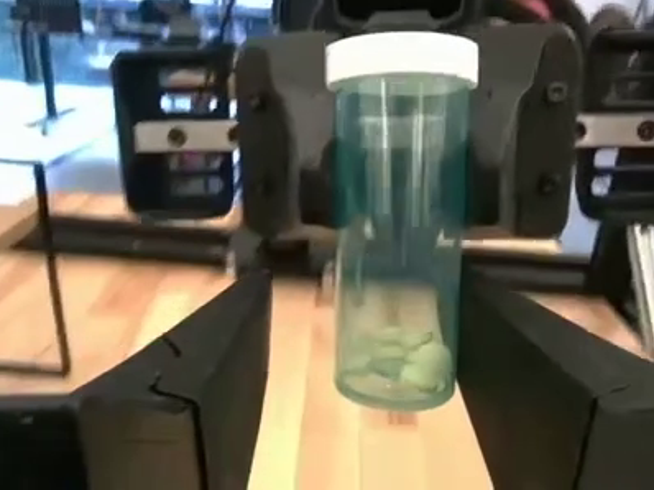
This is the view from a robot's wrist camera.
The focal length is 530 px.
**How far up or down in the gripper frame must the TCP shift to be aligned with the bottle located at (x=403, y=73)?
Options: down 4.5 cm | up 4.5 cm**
up 4.5 cm

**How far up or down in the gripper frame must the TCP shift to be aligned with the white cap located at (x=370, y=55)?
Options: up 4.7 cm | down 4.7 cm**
up 4.7 cm

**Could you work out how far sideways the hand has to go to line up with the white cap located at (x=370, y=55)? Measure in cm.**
Right 0.1 cm.

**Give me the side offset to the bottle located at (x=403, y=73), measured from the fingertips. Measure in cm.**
Right 0.6 cm.

